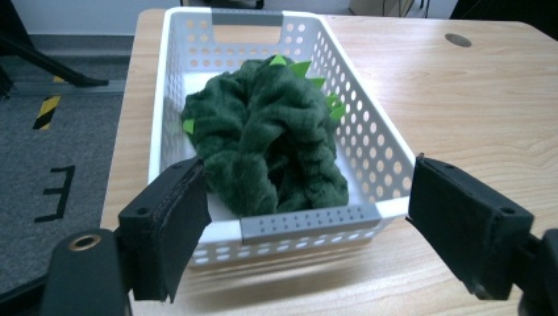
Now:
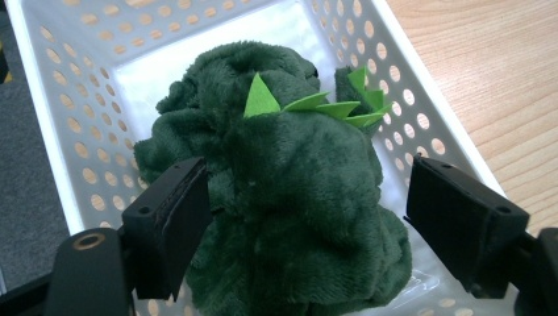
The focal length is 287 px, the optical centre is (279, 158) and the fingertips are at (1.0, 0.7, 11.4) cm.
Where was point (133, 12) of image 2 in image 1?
[213, 43]
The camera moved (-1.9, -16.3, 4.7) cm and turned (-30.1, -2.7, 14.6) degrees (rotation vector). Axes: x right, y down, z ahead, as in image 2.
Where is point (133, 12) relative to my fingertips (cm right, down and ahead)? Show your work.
Same point in image 1: (213, 43)
Lens distortion: small
With the camera's turn undone = (213, 43) rotated by (30.1, 2.7, -14.6) degrees = (137, -166)
Shift in y = -166 - 12 = -178 px
Pixels from centre = -166 - 158 = -324 px
Depth = (focal length · move down - pixels from centre · move ahead) / shift = (287 · (-16.3) - (-324) · 4.7) / (-178) = (-4678.1 - (-1522.8)) / (-178) = -3155.3 / (-178) = 17.7 cm
Right of the camera ≈ -9.1 cm
Down from the camera ≈ -9.1 cm
From the fingertips = (right, down, depth) - fingertips = (-9.1, -9.1, 17.7) - (1.0, 0.7, 11.4) = (-10.1, -9.8, 6.3) cm
Would the fingertips close on that exact spot? no
